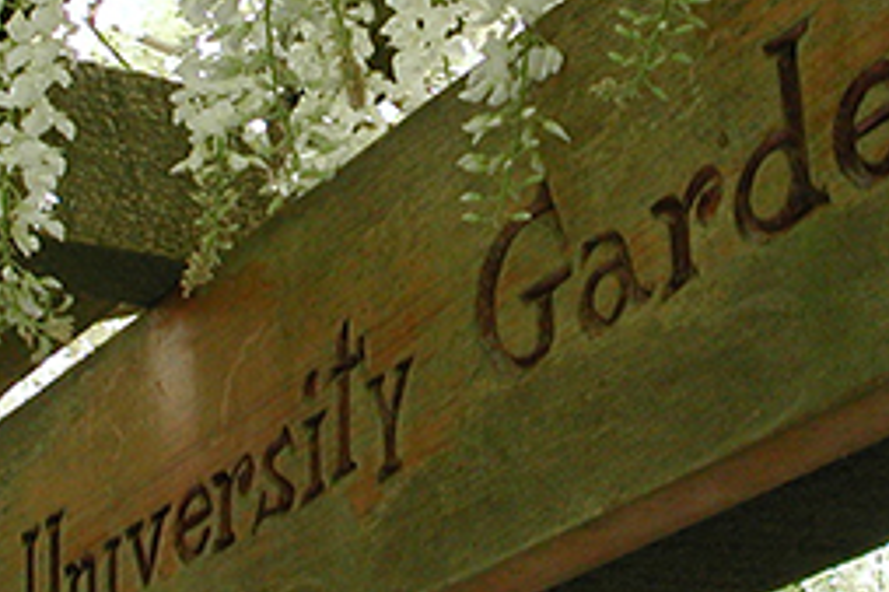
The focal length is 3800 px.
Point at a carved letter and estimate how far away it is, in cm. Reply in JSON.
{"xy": [782, 148], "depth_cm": 167.6}
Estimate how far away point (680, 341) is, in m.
1.701
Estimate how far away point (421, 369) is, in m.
1.867
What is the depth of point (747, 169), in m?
1.690
